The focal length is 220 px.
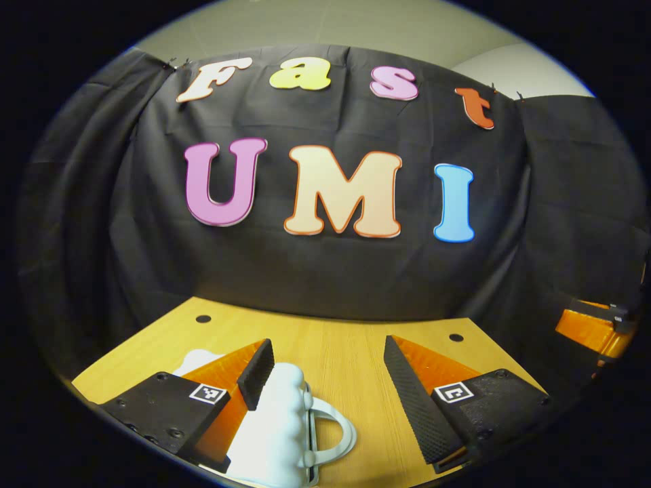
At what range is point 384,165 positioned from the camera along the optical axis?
0.61 meters

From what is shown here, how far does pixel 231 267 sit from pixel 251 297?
0.450ft

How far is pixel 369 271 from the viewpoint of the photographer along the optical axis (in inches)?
25.93

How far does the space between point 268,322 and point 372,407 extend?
0.44 m

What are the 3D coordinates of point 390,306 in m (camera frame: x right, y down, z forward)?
(0.223, 0.243, 0.689)

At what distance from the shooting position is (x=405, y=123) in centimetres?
58.9

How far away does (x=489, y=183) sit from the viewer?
0.61 m

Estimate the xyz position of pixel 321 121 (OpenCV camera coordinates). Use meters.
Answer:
(-0.016, -0.443, 0.591)

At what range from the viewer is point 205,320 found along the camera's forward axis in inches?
23.16

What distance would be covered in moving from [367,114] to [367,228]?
0.44 metres

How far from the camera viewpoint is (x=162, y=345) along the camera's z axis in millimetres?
414

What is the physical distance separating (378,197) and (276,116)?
45.2cm

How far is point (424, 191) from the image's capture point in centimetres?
62.2

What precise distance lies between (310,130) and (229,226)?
0.43 meters

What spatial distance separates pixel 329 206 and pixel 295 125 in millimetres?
323

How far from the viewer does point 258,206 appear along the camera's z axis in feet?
2.06

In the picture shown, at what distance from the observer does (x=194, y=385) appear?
0.06 meters

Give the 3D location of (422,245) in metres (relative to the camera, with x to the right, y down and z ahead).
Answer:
(0.306, 0.005, 0.639)
